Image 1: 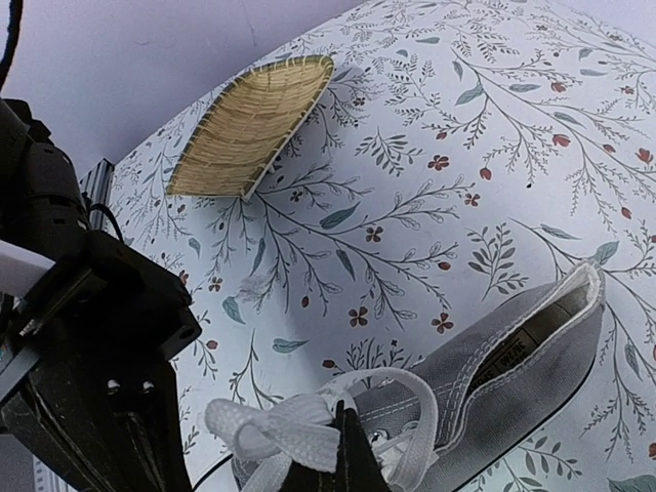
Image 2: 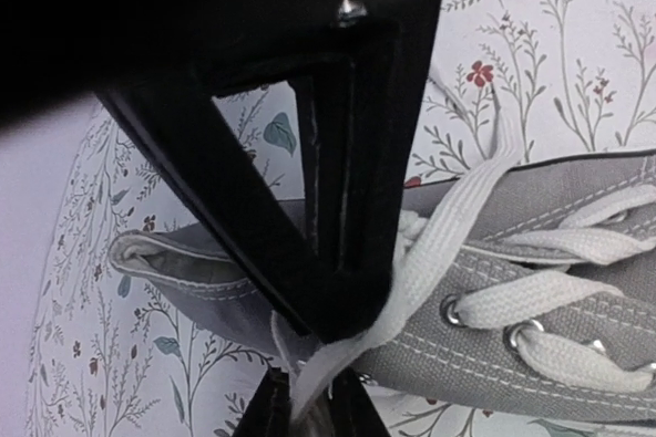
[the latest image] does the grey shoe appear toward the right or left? right
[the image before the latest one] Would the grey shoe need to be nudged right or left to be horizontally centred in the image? left
